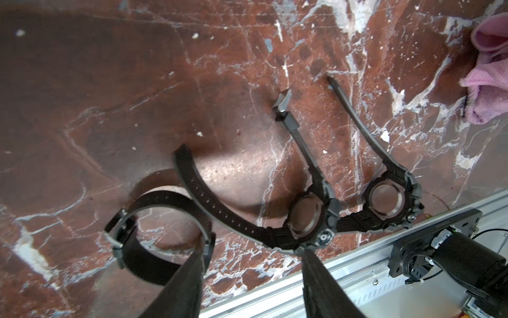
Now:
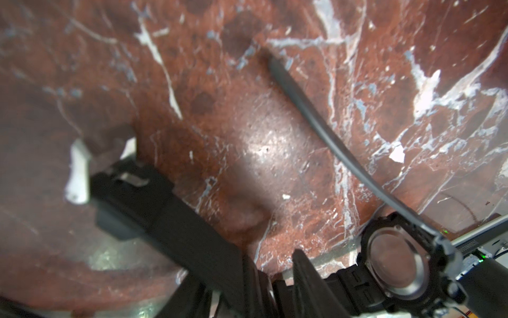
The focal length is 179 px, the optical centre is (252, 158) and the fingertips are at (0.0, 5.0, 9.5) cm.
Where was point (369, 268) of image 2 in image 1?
[371, 209]
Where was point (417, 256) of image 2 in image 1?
[398, 192]
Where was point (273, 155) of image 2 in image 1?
[322, 125]
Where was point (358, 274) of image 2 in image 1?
[364, 214]
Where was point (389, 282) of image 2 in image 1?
[383, 212]
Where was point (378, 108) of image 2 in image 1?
[373, 106]
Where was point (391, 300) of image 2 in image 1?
[385, 221]
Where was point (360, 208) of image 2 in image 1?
[364, 170]
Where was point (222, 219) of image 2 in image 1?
[292, 159]
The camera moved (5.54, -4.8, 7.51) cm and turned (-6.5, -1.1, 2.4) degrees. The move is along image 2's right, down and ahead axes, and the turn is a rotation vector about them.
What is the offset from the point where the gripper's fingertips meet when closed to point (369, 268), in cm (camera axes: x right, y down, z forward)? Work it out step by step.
In image 1: (371, 209)
Lens distortion: small
Corrected for the turn = (371, 209) rotated by (6.5, 1.1, -2.4) degrees = (375, 183)
Shift in y = 183 - 268 = -85 px
Pixels from centre = 183 - 158 = 25 px
Depth = (focal length * move down - pixels from centre * move ahead) / shift = (179 * (-4.8) - 25 * 7.51) / (-85) = (-859.2 - 187.75) / (-85) = -1046.95 / (-85) = 12.3 cm
Right of the camera: about 8.0 cm
Down from the camera: about 7.1 cm
From the fingertips = (right, down, depth) - fingertips = (8.0, 7.1, 12.3) - (0.0, 5.0, 9.5) = (8.0, 2.1, 2.8) cm
Would closing now pinch that exact spot? no
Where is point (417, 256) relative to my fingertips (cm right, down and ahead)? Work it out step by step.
In image 1: (398, 192)
Lens distortion: small
Corrected for the turn = (398, 192) rotated by (6.5, 1.1, -2.4) degrees = (403, 166)
Shift in y = 166 - 256 = -90 px
Pixels from centre = 166 - 158 = 8 px
Depth = (focal length * move down - pixels from centre * move ahead) / shift = (179 * (-4.8) - 8 * 7.51) / (-90) = (-859.2 - 60.08) / (-90) = -919.28 / (-90) = 10.2 cm
Right of the camera: about 9.5 cm
Down from the camera: about 5.2 cm
From the fingertips = (right, down, depth) - fingertips = (9.5, 5.2, 10.2) - (0.0, 5.0, 9.5) = (9.5, 0.2, 0.7) cm
Would closing now pinch that exact spot? no
